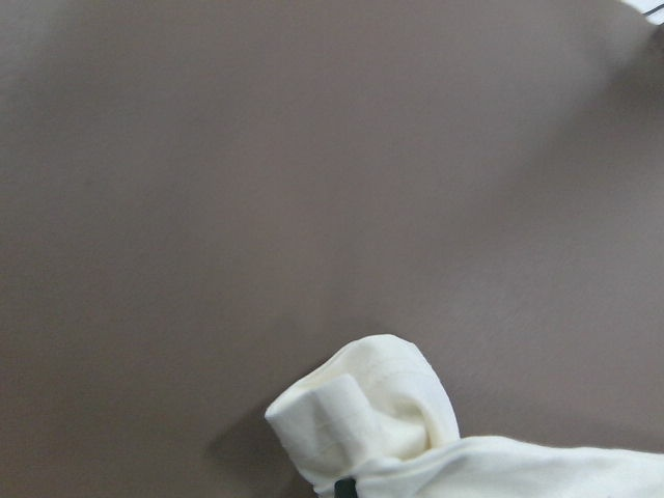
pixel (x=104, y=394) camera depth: 174 millimeters
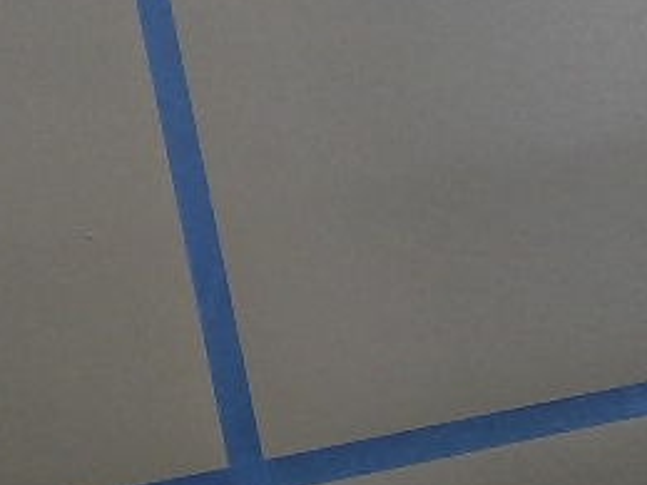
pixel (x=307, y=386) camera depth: 334 millimeters
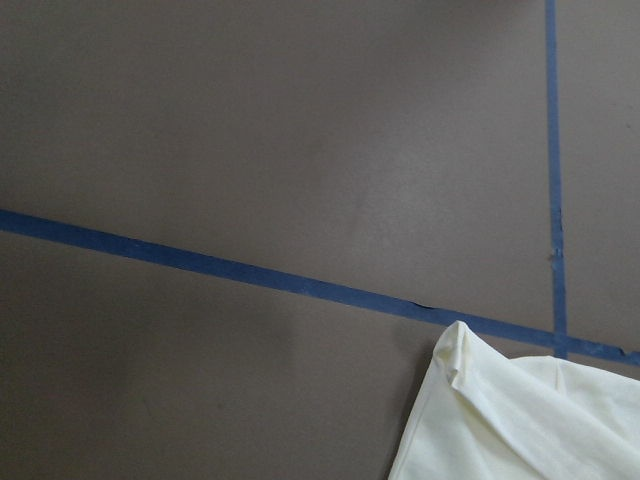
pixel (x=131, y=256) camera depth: 229 millimeters
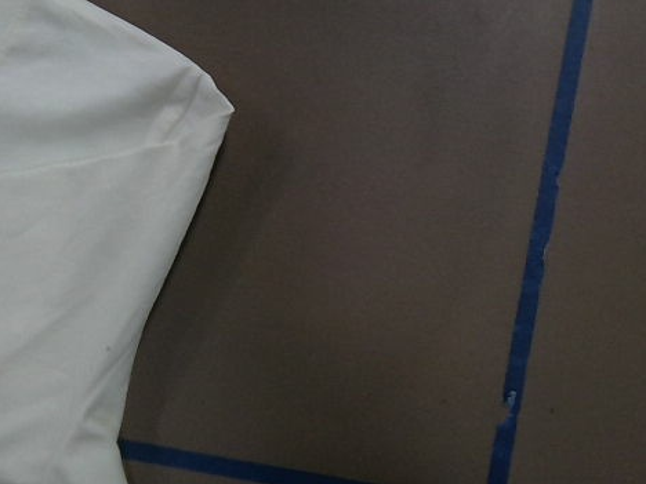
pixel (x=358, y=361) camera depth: 330 millimeters
